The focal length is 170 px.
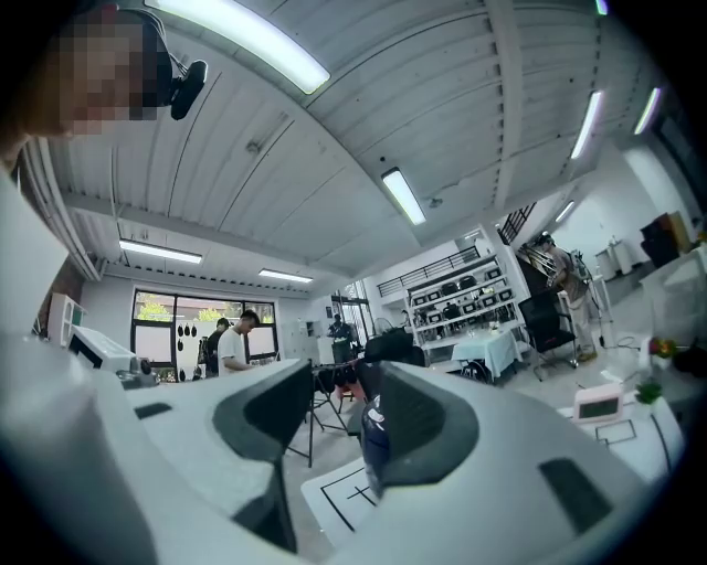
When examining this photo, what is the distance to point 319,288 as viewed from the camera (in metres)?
4.684

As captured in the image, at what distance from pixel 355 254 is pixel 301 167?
7.575ft

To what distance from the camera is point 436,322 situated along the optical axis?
2831 mm

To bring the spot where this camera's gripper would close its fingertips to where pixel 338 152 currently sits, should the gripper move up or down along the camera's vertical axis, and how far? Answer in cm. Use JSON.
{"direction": "up", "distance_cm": 122.1}

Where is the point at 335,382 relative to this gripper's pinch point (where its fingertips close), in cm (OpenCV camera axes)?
(-9.7, 114.1, 170.4)

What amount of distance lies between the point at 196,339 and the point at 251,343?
4.486 feet

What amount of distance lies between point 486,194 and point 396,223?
6.022ft

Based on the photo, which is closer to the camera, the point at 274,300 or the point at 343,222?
the point at 343,222

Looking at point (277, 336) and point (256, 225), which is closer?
point (256, 225)

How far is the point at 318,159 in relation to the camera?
4.822 ft

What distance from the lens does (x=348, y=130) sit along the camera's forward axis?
4.065 ft

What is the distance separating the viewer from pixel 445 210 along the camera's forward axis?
8.634ft

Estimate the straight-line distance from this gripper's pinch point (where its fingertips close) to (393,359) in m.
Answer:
1.171

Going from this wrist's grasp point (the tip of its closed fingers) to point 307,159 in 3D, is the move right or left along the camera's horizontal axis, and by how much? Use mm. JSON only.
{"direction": "left", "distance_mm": 359}

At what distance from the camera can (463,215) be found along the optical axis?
2.868 metres

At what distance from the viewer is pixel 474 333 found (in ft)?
7.665

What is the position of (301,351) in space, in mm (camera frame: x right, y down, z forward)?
(-1162, 1879, 4253)

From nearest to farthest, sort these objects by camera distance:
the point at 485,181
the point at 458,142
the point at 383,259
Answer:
the point at 458,142, the point at 485,181, the point at 383,259

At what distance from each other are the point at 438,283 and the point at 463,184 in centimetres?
189.6

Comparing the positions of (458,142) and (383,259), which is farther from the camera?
(383,259)

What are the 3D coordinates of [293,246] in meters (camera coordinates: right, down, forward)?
(-0.908, -0.637, 2.886)

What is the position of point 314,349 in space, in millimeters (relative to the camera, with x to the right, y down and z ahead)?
(-831, 1880, 4443)

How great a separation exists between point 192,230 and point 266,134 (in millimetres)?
1616

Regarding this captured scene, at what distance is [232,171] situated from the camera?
1.324m

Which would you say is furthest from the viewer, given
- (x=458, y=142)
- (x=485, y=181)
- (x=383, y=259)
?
(x=383, y=259)

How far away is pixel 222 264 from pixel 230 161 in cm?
218.4

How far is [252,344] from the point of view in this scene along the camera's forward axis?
386.0 cm
